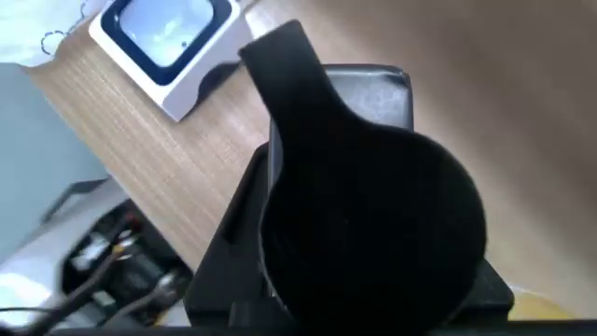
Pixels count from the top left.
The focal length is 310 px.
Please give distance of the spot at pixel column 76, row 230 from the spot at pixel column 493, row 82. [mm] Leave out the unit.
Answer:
979
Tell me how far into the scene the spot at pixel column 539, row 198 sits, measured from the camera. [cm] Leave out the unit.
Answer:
29.7
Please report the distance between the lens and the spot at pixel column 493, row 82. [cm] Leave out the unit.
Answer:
31.2
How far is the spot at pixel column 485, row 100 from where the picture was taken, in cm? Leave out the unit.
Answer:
30.9
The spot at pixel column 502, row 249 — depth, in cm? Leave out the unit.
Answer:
29.0
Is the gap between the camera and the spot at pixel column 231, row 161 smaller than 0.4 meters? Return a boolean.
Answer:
true
